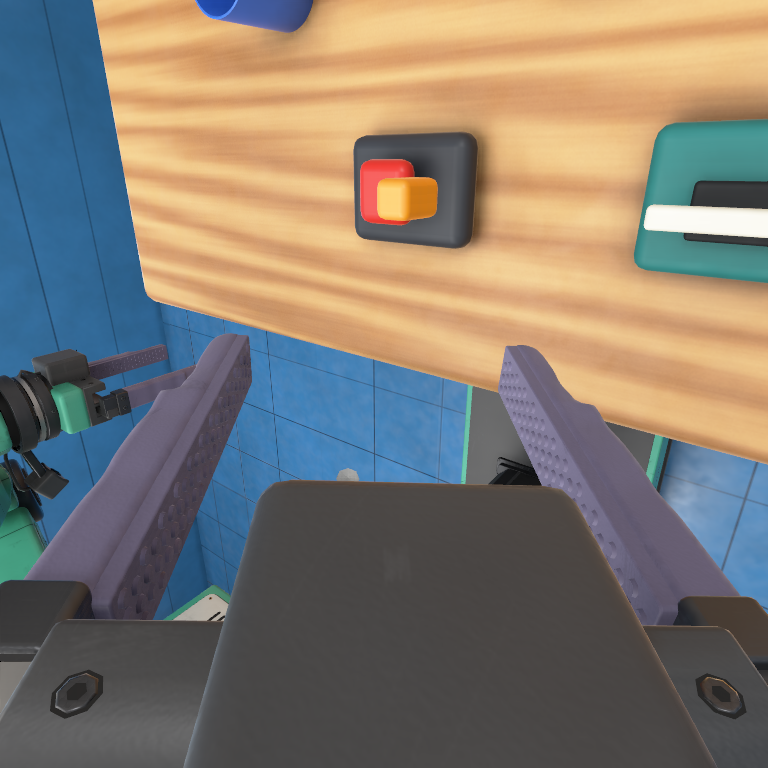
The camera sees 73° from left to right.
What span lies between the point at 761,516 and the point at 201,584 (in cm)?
267.2

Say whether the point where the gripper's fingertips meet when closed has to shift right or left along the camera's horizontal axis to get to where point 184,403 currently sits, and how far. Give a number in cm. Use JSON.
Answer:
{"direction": "left", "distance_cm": 4.5}

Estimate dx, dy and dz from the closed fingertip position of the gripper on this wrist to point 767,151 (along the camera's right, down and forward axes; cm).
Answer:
(21.5, -12.2, 12.0)

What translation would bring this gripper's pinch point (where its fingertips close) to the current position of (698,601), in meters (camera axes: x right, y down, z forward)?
(0.049, 0.039, -0.091)

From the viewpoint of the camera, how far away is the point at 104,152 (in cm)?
196.4

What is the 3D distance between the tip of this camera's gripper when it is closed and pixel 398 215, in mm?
196

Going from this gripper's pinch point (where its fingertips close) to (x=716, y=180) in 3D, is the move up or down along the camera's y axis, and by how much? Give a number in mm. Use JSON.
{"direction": "up", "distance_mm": 113}

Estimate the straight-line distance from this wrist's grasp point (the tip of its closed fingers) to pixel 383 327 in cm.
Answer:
37.2

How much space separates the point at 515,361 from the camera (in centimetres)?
15.6

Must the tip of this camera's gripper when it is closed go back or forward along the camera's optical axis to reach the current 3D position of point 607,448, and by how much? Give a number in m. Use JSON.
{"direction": "back", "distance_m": 0.054}

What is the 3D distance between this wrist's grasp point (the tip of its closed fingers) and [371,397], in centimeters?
150.9

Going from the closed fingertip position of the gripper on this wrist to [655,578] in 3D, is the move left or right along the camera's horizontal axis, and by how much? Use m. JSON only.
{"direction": "right", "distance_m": 0.046}

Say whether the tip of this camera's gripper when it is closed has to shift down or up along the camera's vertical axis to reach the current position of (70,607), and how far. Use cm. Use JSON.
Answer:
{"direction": "down", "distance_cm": 3.7}

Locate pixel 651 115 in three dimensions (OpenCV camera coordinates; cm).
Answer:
(17.6, -17.7, 34.2)

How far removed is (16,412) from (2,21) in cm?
190.7

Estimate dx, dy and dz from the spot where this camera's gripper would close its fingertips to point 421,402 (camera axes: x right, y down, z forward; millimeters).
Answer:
(115, 62, 1387)

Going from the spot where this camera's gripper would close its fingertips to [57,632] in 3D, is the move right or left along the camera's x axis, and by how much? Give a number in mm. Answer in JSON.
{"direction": "left", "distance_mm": 34}

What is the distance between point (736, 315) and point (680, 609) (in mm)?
340

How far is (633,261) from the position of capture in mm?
376

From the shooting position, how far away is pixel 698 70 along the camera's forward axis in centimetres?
32.0
